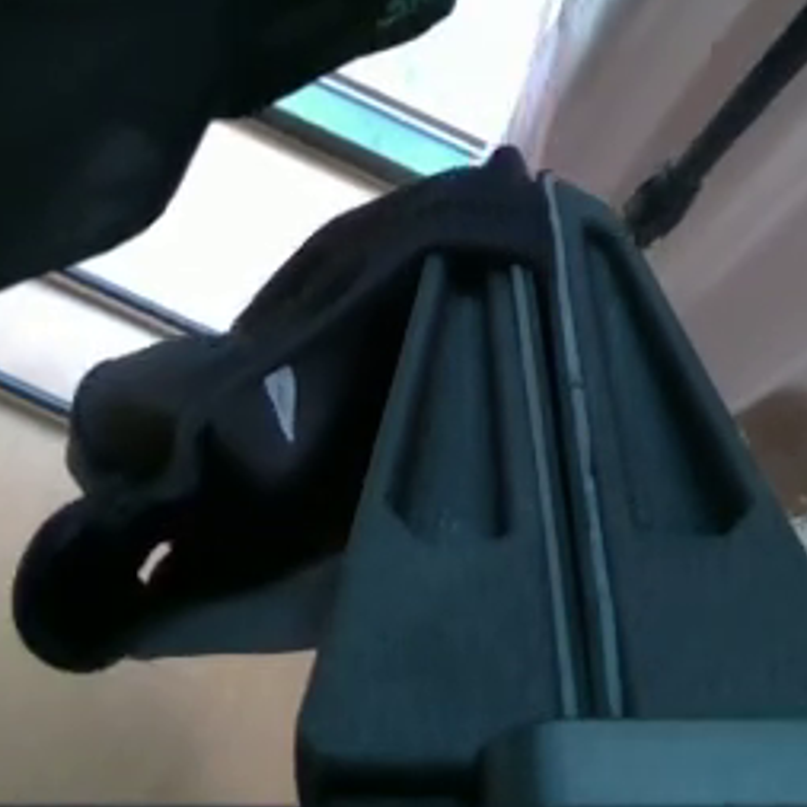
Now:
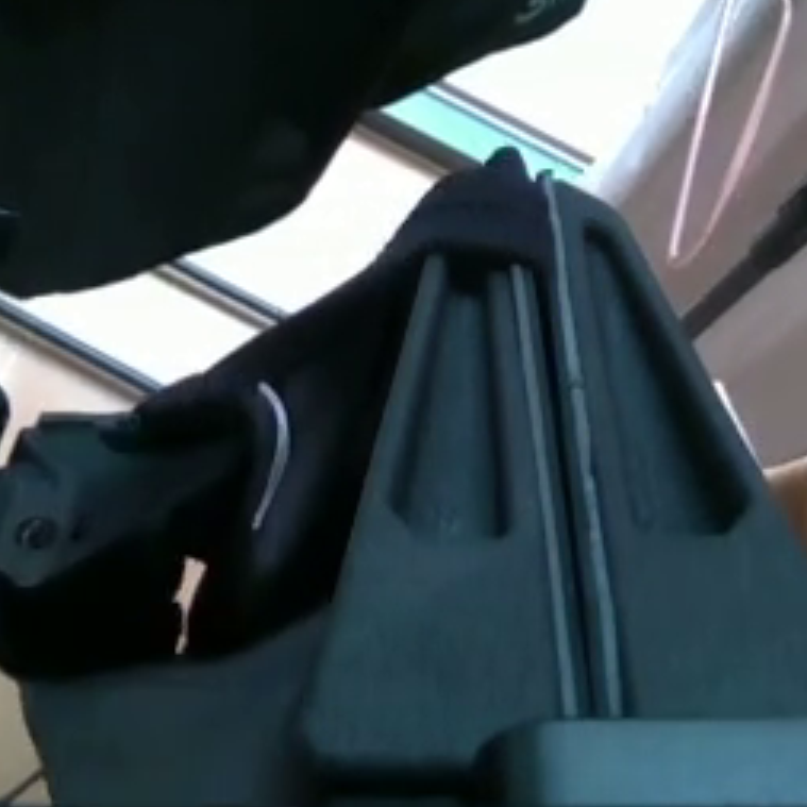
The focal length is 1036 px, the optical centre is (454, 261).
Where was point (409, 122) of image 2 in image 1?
[303, 116]
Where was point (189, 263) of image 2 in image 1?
[80, 268]
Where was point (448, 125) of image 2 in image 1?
[342, 118]
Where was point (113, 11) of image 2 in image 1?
out of view
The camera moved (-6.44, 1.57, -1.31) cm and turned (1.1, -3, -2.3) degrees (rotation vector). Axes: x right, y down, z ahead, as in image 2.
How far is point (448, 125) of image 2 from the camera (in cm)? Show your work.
In image 1: (342, 118)
Lens distortion: small
Without the rotation = (342, 118) rotated by (-1.1, 3, 2.3) degrees = (402, 136)
Parallax in x = 402 - 448 = -46 px
Pixels from centre = 402 - 454 = -52 px
Depth = (focal length * move right - pixels from centre * move ahead) / parallax = (1036 * (-6.44) - (-52) * (-1.31)) / (-46) = (-6671.84 - 68.12) / (-46) = -6739.96 / (-46) = 146.5 cm
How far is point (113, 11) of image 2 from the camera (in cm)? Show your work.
In image 1: out of view, so can't triangulate
Estimated depth ≈ 46.2 cm
